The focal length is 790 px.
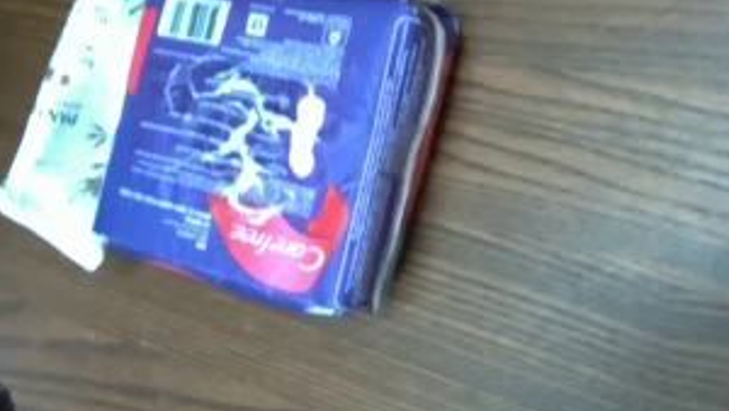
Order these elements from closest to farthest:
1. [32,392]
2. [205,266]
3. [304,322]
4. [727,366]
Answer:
[727,366] < [205,266] < [304,322] < [32,392]

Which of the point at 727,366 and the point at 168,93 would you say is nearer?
the point at 727,366

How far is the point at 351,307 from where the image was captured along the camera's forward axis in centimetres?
29.0

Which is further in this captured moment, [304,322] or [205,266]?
[304,322]

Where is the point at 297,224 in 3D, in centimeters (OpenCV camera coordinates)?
(-2.4, 0.7, 29.2)

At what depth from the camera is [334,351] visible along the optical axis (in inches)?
13.64

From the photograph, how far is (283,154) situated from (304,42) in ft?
0.140

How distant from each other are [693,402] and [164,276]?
0.793ft

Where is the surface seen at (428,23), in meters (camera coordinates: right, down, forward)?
(0.024, -0.068, 0.288)

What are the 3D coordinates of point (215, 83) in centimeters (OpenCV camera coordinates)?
(-5.8, -4.8, 30.7)

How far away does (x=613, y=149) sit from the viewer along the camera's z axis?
11.80 inches

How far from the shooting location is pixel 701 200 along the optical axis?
286 mm

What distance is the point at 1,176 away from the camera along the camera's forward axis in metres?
0.440

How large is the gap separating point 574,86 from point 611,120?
0.020m

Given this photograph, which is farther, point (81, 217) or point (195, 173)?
point (81, 217)

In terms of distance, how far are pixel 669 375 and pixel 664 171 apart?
2.94 inches

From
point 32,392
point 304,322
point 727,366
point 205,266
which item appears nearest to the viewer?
point 727,366

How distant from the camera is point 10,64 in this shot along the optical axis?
1.453 feet

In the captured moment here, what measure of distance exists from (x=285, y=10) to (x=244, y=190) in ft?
0.230

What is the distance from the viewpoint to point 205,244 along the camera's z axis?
0.309 meters

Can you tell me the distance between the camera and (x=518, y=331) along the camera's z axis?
31.2cm

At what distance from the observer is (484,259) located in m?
0.320

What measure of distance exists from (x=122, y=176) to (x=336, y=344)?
0.114 meters
